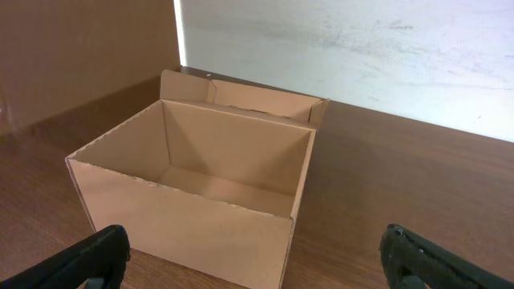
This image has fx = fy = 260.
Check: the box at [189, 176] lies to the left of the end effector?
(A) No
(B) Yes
B
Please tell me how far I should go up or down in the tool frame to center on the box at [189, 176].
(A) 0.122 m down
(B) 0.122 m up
A
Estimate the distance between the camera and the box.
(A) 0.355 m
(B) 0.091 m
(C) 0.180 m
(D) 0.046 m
A
